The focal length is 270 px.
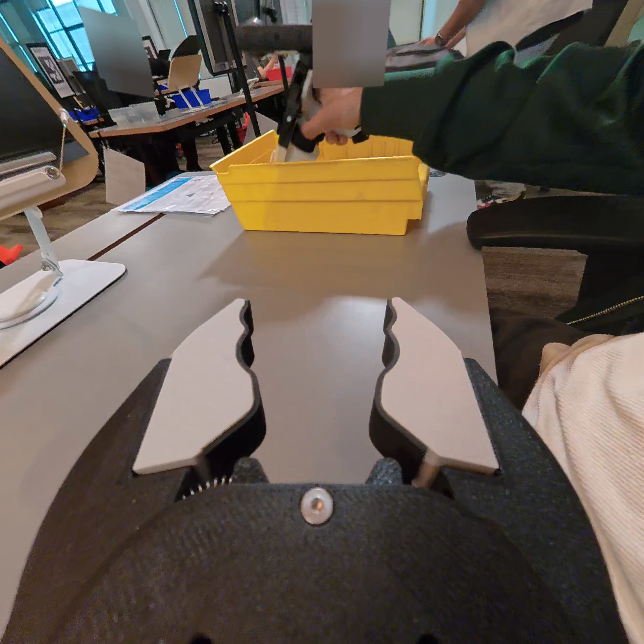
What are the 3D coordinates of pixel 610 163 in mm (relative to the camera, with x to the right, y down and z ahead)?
(311, -171, 292)

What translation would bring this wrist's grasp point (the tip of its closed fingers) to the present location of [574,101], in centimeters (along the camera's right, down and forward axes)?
(26.1, -21.7, 13.3)

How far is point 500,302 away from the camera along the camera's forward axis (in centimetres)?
124.3

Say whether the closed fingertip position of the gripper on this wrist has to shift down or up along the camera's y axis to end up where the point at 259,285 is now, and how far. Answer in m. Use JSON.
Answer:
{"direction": "up", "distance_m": 0.036}

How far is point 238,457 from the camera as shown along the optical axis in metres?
0.070

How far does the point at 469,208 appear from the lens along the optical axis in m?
0.415

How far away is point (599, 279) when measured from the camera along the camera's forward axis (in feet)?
1.087

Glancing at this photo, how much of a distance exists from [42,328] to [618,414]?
21.46 inches

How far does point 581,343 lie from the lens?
0.882 feet

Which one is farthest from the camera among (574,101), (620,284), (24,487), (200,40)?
(200,40)

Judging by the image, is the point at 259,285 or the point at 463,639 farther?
the point at 259,285

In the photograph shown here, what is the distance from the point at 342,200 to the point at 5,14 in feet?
28.573

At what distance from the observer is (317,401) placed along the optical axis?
217 mm

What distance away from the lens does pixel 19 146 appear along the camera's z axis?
0.280 metres

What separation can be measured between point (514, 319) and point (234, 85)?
4.859 m

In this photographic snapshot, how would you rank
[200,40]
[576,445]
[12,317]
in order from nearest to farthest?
1. [576,445]
2. [12,317]
3. [200,40]

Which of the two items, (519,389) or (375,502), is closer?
(375,502)

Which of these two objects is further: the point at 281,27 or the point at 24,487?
the point at 281,27

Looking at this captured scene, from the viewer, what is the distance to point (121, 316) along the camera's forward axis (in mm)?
332

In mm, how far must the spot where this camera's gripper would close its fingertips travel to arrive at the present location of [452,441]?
94

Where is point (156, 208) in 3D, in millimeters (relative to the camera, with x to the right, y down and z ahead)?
(-361, -248, 588)

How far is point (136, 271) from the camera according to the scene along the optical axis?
1.336 ft

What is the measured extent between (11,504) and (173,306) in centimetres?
20.8

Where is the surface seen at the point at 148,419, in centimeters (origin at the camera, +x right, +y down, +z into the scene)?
(-4.5, 2.5, 7.0)

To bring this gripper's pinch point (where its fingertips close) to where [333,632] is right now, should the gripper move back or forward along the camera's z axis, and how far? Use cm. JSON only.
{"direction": "back", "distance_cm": 10.7}

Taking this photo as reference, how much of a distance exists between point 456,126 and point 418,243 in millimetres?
137

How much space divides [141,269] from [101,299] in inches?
2.78
